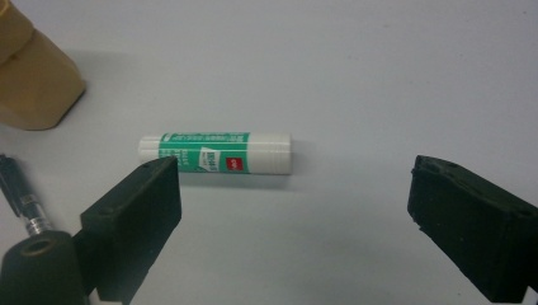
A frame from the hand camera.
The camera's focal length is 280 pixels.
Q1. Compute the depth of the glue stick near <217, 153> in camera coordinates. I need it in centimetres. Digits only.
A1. 16.3

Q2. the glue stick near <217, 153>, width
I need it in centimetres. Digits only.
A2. 2.4

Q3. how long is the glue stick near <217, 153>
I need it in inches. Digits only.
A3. 3.7

